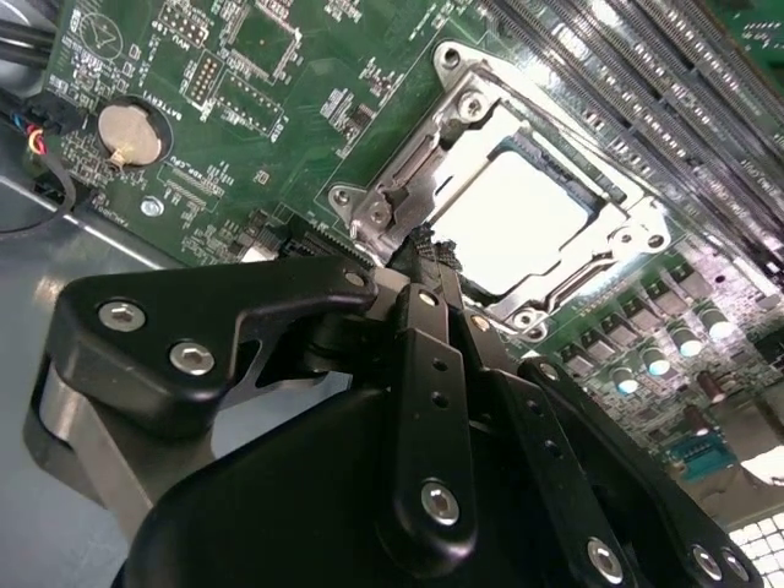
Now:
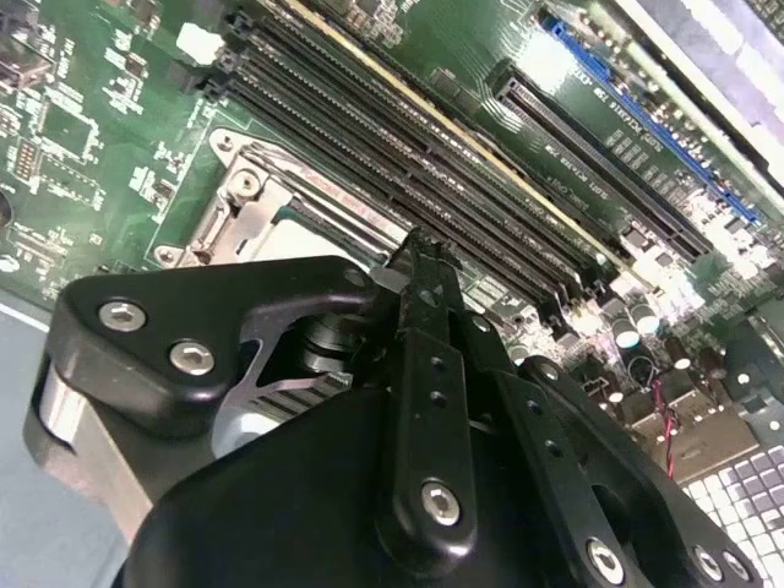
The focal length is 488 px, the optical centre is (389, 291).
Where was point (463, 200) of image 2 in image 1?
[707, 134]
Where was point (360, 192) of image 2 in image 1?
[593, 123]
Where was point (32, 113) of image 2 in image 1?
[227, 19]
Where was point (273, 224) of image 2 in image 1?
[490, 159]
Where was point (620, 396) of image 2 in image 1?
out of view
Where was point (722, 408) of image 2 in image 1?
out of view
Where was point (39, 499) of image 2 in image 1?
hidden
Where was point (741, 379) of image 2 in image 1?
out of view
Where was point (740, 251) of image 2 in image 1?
out of view
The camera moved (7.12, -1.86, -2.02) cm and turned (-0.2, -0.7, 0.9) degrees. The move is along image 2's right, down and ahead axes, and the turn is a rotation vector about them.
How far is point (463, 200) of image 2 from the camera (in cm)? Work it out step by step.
In image 1: (707, 134)
Lens distortion: small
Corrected for the turn = (707, 134) rotated by (0.2, 0.7, -0.9) degrees = (713, 126)
Disparity in x = 713 - 463 = 250 px
Pixels from centre = 713 - 389 = 324 px
Depth = (focal length * move right - pixels from centre * move ahead) / disparity = (488 * 7.12 - 324 * (-2.02)) / 250 = (3474.56 - (-654.48)) / 250 = 4129.04 / 250 = 16.5 cm
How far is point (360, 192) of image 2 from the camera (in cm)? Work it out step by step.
In image 1: (593, 123)
Lens distortion: small
Corrected for the turn = (593, 123) rotated by (0.2, 0.7, -0.9) degrees = (598, 117)
Disparity in x = 598 - 360 = 238 px
Pixels from centre = 598 - 389 = 209 px
Depth = (focal length * move right - pixels from centre * move ahead) / disparity = (488 * 7.12 - 209 * (-2.02)) / 238 = (3474.56 - (-422.18)) / 238 = 3896.74 / 238 = 16.4 cm
